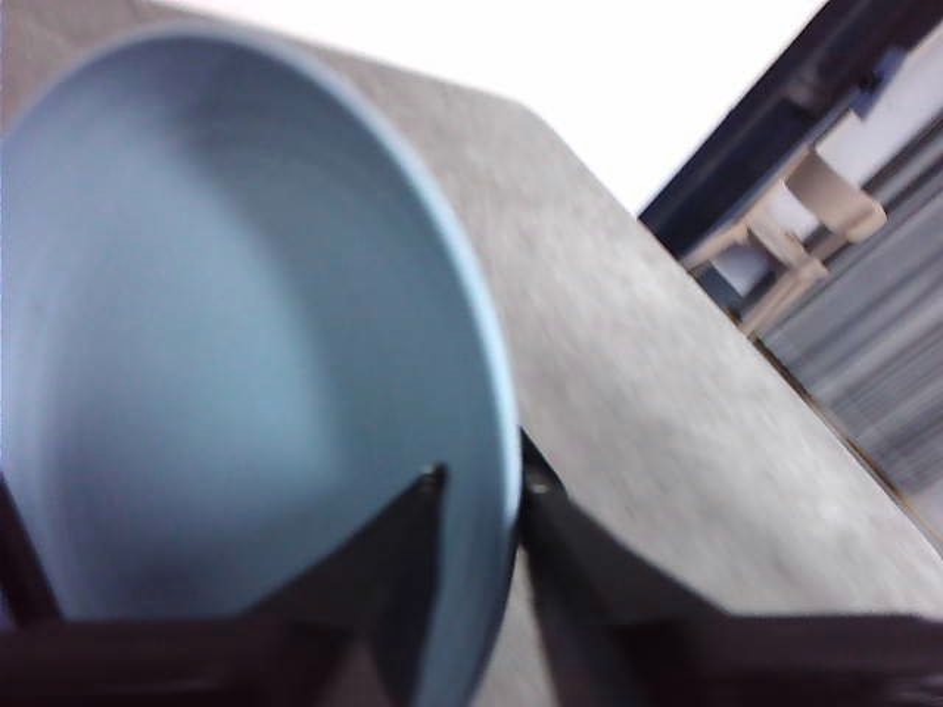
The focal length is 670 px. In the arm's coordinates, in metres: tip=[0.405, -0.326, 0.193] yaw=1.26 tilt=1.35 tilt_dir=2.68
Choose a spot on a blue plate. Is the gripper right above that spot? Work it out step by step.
Blue plate: pixel (251, 324)
Where the gripper would land: (436, 570)
Offset right in the picture ≈ -0.052 m
Offset up in the picture ≈ 0.067 m
Picture right, in the arm's axes = (cos(yaw), sin(yaw)) = (cos(1.26), sin(1.26)) = (0.306, 0.952)
Picture up, in the arm's axes = (-sin(yaw), cos(yaw)) = (-0.952, 0.306)
Move = offset right * picture right + offset up * picture up = -0.052 * (0.306, 0.952) + 0.067 * (-0.952, 0.306) = (-0.080, -0.029) m
New position = tip + move = (0.405, -0.326) + (-0.080, -0.029) = (0.325, -0.355) m
Distance to move = sqrt((-0.080)^2 + (-0.029)^2) = 0.085 m
Lined up (within 0.02 m)? 0.085 >= 0.02, so no
